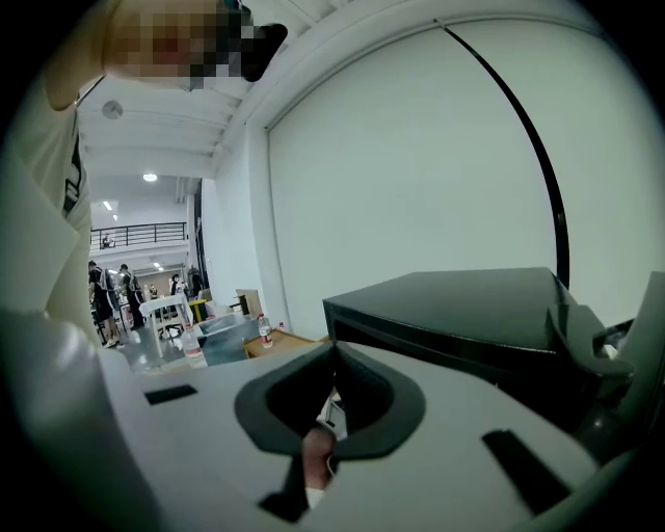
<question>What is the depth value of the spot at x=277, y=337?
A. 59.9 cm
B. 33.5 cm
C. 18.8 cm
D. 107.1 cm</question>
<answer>D</answer>
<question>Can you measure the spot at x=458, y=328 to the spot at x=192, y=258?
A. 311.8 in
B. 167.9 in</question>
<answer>A</answer>
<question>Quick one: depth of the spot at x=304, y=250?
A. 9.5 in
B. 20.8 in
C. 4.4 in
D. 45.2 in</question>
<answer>D</answer>
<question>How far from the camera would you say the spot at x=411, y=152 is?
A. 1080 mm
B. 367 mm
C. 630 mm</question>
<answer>C</answer>
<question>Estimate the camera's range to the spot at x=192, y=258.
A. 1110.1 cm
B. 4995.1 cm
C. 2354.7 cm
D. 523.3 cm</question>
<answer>D</answer>
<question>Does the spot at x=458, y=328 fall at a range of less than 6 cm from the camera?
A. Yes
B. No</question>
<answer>B</answer>
